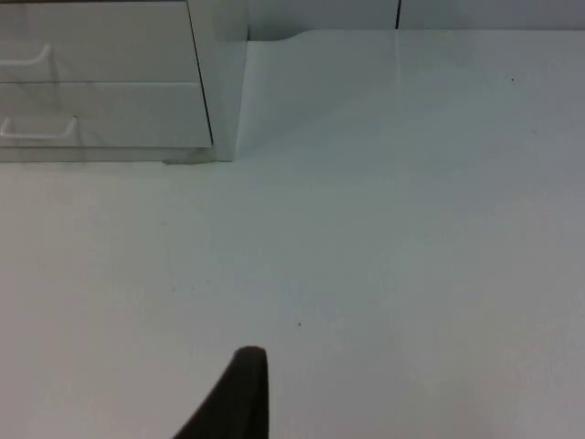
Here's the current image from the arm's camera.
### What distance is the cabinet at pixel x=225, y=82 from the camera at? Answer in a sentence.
The z-distance from the camera to the cabinet at pixel x=225, y=82 is 0.52 meters.

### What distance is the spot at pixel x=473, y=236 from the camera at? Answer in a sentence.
The z-distance from the camera to the spot at pixel x=473, y=236 is 0.50 meters.

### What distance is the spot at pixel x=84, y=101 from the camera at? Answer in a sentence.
The z-distance from the camera to the spot at pixel x=84, y=101 is 0.51 meters.

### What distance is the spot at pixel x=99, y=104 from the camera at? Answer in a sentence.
The z-distance from the camera to the spot at pixel x=99, y=104 is 0.51 meters.

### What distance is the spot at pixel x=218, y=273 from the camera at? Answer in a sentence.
The z-distance from the camera to the spot at pixel x=218, y=273 is 0.48 meters.

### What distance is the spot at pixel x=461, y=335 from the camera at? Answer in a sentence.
The z-distance from the camera to the spot at pixel x=461, y=335 is 0.44 meters.

